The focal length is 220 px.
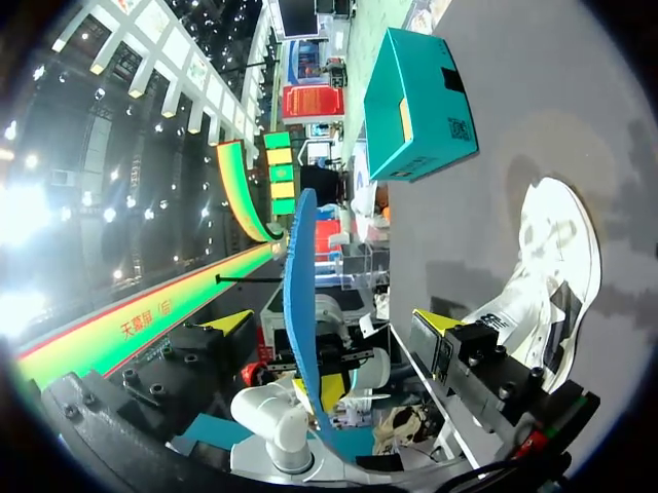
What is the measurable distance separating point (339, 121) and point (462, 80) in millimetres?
7437

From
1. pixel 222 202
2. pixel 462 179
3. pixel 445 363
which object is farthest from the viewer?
pixel 222 202

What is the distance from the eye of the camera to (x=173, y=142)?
14.903 ft

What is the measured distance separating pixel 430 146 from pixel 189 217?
700.4 centimetres

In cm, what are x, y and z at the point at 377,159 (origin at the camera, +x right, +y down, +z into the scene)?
(14.1, -24.9, 66.5)

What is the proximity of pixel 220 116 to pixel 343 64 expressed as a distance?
4575 mm

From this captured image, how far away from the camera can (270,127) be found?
290.82 inches

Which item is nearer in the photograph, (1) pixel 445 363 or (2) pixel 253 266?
(1) pixel 445 363

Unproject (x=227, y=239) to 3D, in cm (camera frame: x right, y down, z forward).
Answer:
(-398.2, 11.7, 751.5)

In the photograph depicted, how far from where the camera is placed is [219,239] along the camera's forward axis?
714.4 centimetres

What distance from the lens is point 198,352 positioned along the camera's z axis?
6.1 centimetres

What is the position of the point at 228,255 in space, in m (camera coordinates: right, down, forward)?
(-3.994, 0.704, 7.602)

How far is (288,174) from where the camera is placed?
7.38 m

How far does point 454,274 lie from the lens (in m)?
0.43

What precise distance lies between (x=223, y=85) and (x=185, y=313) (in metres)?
7.89

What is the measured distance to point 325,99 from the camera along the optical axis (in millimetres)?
6349

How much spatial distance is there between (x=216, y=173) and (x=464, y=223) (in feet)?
26.23

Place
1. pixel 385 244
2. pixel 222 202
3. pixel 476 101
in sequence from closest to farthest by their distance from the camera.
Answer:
pixel 476 101 < pixel 385 244 < pixel 222 202

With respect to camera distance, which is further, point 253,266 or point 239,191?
point 253,266

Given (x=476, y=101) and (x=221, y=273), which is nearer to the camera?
(x=476, y=101)

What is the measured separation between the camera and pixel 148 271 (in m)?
3.96

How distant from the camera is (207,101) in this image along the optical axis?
526.5 cm

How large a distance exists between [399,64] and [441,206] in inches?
13.44
